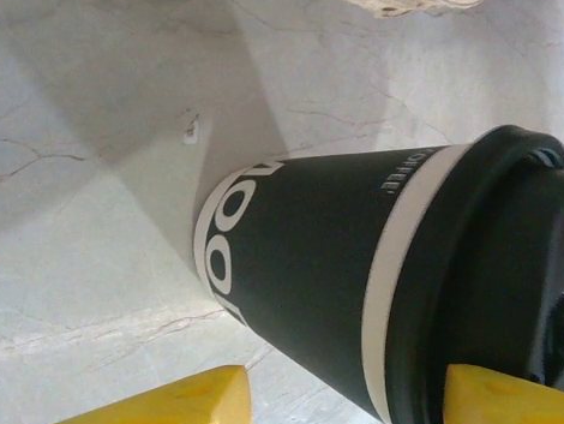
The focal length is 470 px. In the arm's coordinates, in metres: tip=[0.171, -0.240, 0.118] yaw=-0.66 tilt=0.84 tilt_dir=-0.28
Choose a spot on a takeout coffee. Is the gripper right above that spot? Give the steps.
Takeout coffee: pixel (313, 272)
Where the gripper would land: (133, 282)
Offset right in the picture ≈ 0.014 m
Offset up in the picture ≈ 0.016 m
Picture right, in the arm's axes = (cos(yaw), sin(yaw)) = (cos(-0.66), sin(-0.66)) = (0.790, -0.613)
Picture up, in the arm's axes = (-sin(yaw), cos(yaw)) = (0.613, 0.790)
Move = offset right × picture right + offset up × picture up = 0.014 × (0.790, -0.613) + 0.016 × (0.613, 0.790) = (0.021, 0.004) m
New position = tip + move = (0.171, -0.240) + (0.021, 0.004) = (0.192, -0.236) m
Distance to move = √(0.021² + 0.004²) = 0.021 m
Lined up (within 0.02 m)? 0.021 ≥ 0.02, so no
